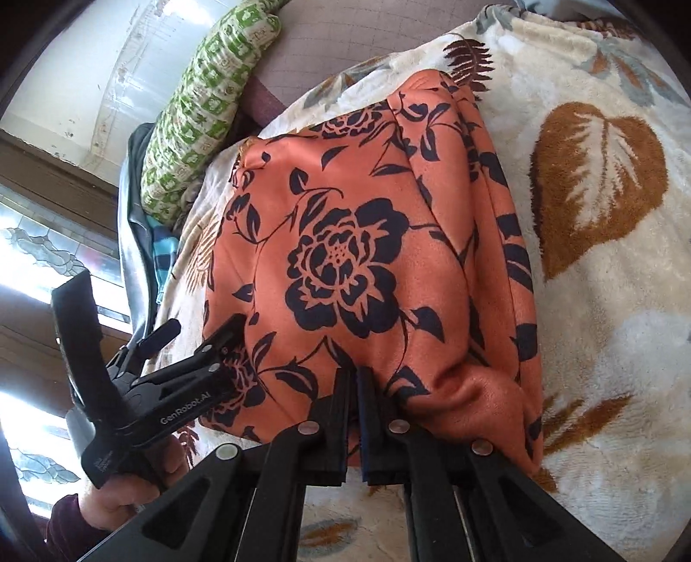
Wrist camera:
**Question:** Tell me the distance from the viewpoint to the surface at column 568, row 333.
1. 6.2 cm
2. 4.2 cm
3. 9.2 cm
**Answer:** 3

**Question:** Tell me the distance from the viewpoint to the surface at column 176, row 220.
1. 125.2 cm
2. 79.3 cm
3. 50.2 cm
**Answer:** 3

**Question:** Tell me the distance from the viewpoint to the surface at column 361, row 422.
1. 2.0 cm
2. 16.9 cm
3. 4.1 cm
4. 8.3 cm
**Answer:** 4

